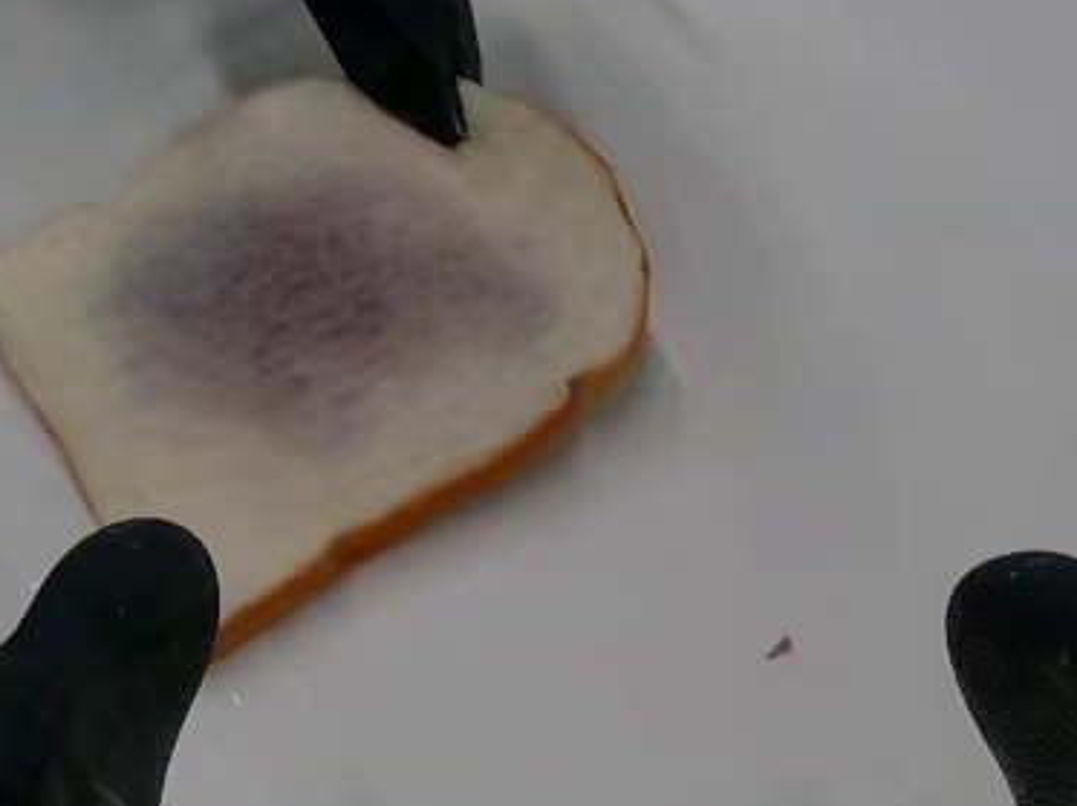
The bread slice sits 256 mm from the camera.
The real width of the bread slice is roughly 141 mm.
